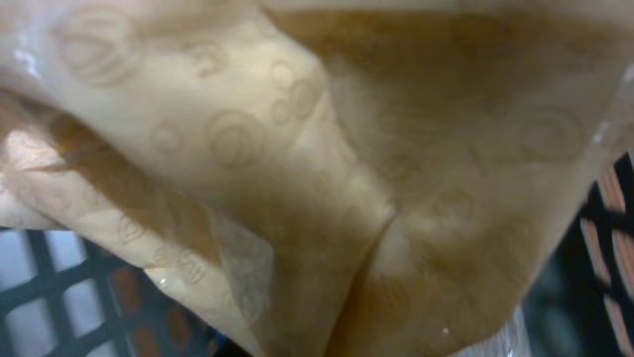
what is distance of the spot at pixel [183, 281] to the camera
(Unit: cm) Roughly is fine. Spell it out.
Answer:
Ten centimetres.
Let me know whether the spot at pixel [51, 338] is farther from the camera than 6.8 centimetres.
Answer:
Yes.
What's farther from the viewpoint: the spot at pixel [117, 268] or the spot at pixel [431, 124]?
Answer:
The spot at pixel [117, 268].
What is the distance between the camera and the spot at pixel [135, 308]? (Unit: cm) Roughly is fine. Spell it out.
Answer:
Nineteen centimetres.
